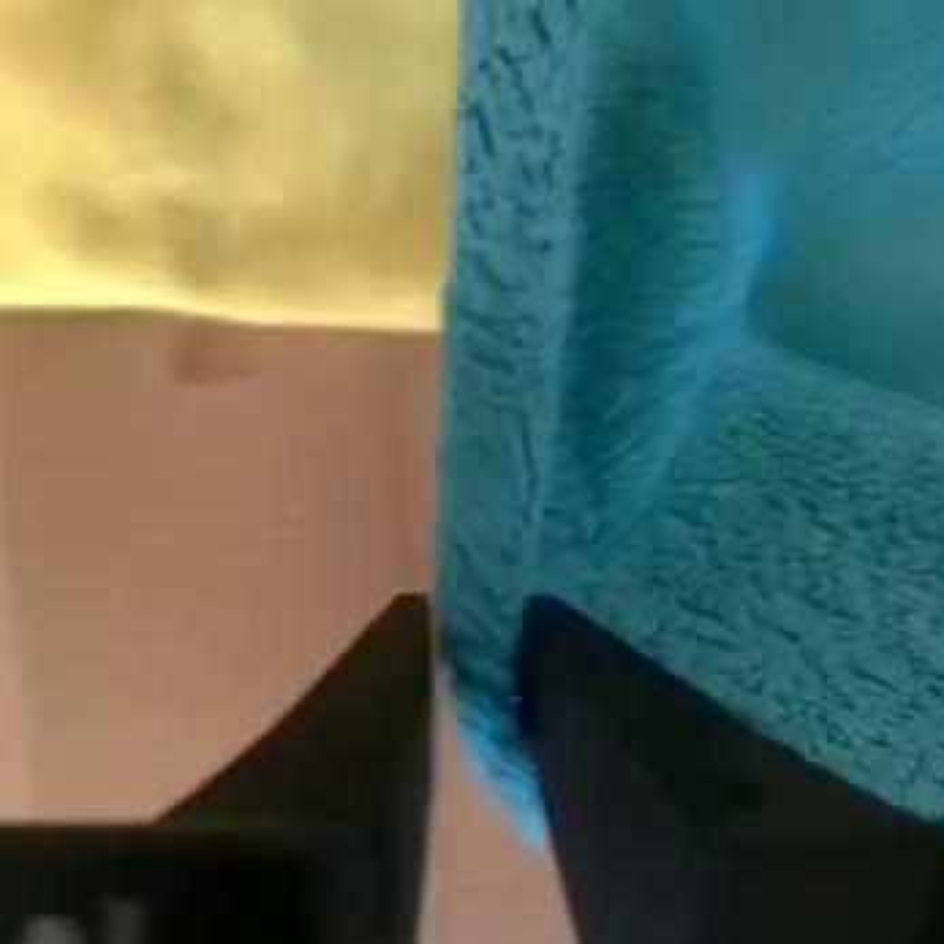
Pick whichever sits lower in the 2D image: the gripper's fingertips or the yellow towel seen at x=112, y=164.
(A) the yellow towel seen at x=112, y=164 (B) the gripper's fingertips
B
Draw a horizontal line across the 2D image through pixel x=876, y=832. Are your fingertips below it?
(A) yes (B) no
B
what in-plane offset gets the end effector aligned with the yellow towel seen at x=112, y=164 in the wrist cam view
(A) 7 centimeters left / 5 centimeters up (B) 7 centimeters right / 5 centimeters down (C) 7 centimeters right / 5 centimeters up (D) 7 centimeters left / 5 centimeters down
A
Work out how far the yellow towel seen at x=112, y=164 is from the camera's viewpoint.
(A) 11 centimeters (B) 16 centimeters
B
